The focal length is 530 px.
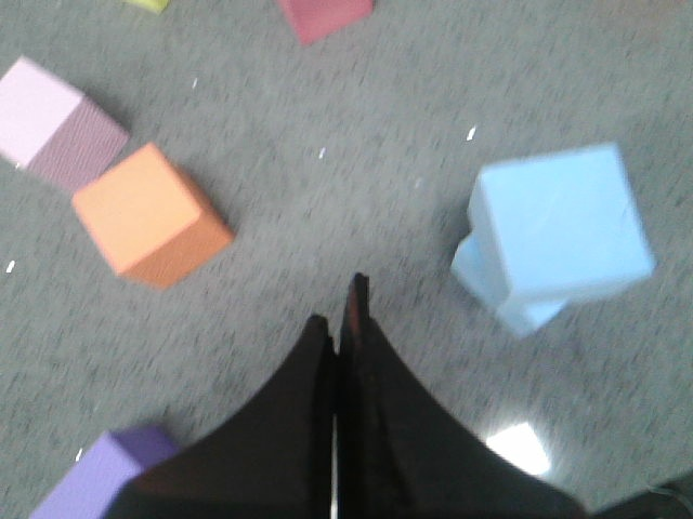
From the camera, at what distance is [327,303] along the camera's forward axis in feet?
1.14

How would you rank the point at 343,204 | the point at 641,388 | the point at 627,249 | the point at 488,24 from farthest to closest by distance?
the point at 488,24
the point at 343,204
the point at 641,388
the point at 627,249

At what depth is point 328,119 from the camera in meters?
0.39

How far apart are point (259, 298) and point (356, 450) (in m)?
0.28

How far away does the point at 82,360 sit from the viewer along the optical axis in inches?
14.03

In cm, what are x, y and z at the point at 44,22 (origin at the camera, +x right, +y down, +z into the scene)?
(-25.1, -17.7, 44.4)

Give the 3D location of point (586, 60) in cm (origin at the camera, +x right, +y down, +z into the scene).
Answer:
(16.7, -12.3, 37.4)

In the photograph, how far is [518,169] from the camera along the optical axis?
0.23 m

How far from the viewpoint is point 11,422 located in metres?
0.35

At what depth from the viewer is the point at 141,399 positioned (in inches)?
13.56

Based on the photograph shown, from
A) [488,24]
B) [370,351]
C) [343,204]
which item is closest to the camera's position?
[370,351]

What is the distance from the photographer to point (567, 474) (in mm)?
303

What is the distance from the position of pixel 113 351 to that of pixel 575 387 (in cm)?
29.3

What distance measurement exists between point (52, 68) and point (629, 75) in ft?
1.43

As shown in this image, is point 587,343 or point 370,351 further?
point 587,343

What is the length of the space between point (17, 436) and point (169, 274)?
0.14 m

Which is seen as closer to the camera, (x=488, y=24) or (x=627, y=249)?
(x=627, y=249)

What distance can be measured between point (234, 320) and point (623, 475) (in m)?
0.25

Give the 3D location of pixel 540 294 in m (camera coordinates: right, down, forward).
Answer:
(0.082, 0.025, 0.227)

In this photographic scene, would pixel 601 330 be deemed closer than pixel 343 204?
Yes

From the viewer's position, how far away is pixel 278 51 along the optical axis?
16.08 inches

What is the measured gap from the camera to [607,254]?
0.22m

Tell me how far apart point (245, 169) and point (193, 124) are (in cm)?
5.6
